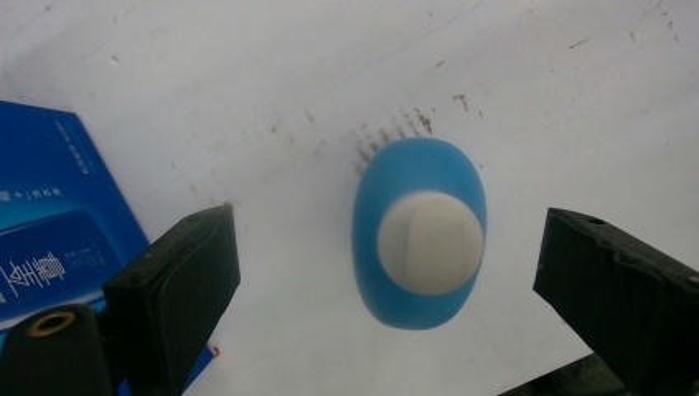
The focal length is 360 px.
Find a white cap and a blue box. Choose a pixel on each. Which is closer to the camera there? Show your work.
White cap: pixel (429, 243), depth ≈ 10.2 cm
Blue box: pixel (58, 240), depth ≈ 23.3 cm
Comparison: 10.2 < 23.3
Closer: white cap
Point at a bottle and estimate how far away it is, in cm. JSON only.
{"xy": [416, 174], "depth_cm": 12.8}
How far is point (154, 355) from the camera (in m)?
0.063
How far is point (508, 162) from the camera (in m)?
0.289
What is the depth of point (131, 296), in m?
0.060
